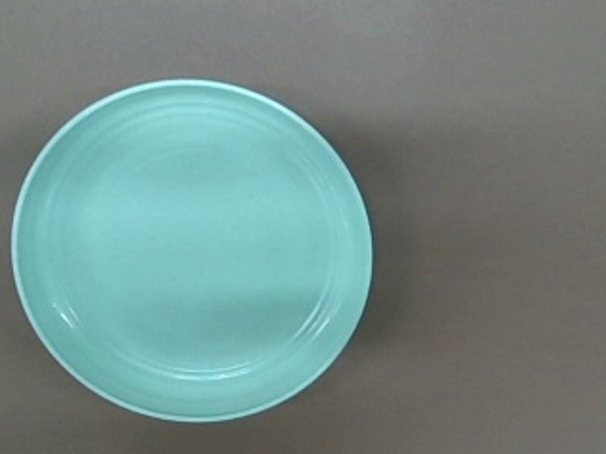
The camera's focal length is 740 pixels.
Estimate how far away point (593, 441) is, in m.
0.48
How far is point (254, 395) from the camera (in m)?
0.44
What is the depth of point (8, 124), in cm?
40.7
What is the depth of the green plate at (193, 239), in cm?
40.5
